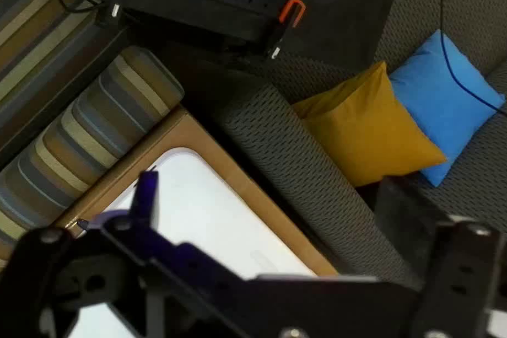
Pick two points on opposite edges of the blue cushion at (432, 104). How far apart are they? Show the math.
True span ≈ 23.9 cm
Edge pixels: (397, 68), (469, 141)
Span in the image = √((469 - 397)² + (141 - 68)²) = 103 px
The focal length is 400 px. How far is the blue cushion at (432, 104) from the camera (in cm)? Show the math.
Distance = focal length · true span / span in the image = 400 · 23.9 / 103 = 92.8 cm
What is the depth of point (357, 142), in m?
0.89
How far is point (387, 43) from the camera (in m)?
0.99
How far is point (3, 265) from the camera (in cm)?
76.0
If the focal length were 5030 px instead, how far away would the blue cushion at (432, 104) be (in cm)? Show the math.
Distance = focal length · true span / span in the image = 5030 · 23.9 / 103 = 1167.2 cm
